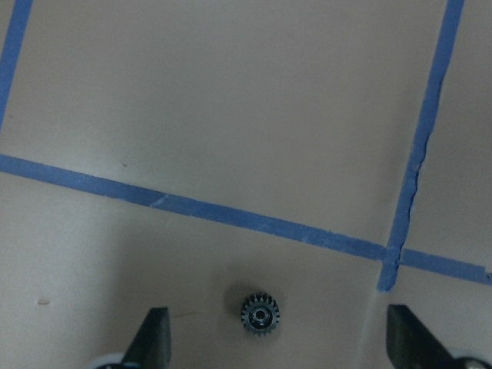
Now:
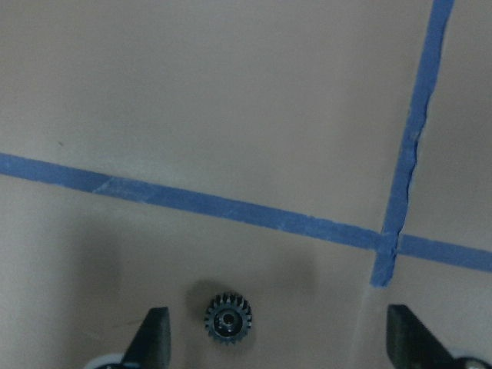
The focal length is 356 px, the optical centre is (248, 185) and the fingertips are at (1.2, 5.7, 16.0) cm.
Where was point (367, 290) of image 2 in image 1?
[373, 294]
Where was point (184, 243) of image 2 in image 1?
[224, 251]
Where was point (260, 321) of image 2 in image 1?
[285, 318]
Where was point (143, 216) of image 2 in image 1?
[190, 227]
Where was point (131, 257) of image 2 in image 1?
[179, 261]
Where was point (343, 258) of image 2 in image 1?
[355, 267]
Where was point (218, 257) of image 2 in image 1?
[252, 264]
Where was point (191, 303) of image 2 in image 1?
[229, 300]
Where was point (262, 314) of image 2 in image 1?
[286, 311]
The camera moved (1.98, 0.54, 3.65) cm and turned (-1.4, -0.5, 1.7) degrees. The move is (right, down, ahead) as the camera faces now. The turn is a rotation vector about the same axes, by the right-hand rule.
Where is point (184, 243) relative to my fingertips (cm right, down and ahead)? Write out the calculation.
Same point in image 1: (224, 251)
Lens distortion: small
Without the rotation = (224, 251) rotated by (1.4, 0.5, -1.7) degrees = (229, 243)
Disparity in x = 229 - 184 = 45 px
Pixels from centre = 229 - 248 = -19 px
Depth = (focal length * move right - pixels from centre * move ahead) / disparity = (356 * 1.98 - (-19) * 3.65) / 45 = (704.88 - (-69.35)) / 45 = 774.23 / 45 = 17.2 cm
Right of the camera = (x - centre x) * depth / focal length = (184 - 248) * 17.2 / 356 = -3.1 cm
Down from the camera = (y - centre y) * depth / focal length = (243 - 185) * 17.2 / 356 = 2.8 cm
Offset = (right, down, depth) - fingertips = (-3.1, 2.8, 17.2) - (1.2, 5.7, 16.0) = (-4.3, -2.9, 1.2) cm
Would the fingertips close on that exact spot? no
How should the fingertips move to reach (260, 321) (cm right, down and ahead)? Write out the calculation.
Same point in image 1: (285, 318)
Lens distortion: small
Without the rotation = (285, 318) rotated by (1.4, 0.5, -1.7) degrees = (292, 307)
Disparity in x = 292 - 260 = 32 px
Pixels from centre = 292 - 248 = 44 px
Depth = (focal length * move right - pixels from centre * move ahead) / disparity = (356 * 1.98 - 44 * 3.65) / 32 = (704.88 - 160.6) / 32 = 544.28 / 32 = 17.0 cm
Right of the camera = (x - centre x) * depth / focal length = (260 - 248) * 17.0 / 356 = 0.6 cm
Down from the camera = (y - centre y) * depth / focal length = (321 - 185) * 17.0 / 356 = 6.5 cm
Offset = (right, down, depth) - fingertips = (0.6, 6.5, 17.0) - (1.2, 5.7, 16.0) = (-0.6, 0.8, 1.0) cm
Would the fingertips close on that exact spot? maybe
